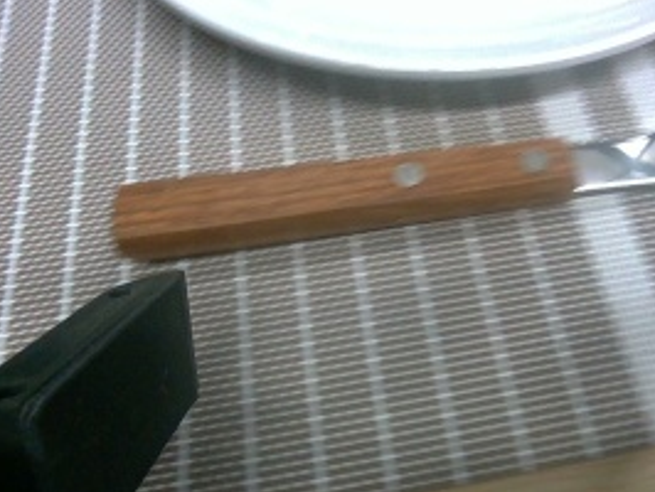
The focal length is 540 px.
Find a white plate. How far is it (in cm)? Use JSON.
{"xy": [397, 28], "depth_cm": 13.4}
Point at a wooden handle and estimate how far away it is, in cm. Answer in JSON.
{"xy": [200, 215], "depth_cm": 11.0}
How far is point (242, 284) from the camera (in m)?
0.116
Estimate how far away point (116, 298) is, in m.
0.079
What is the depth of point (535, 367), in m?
0.107
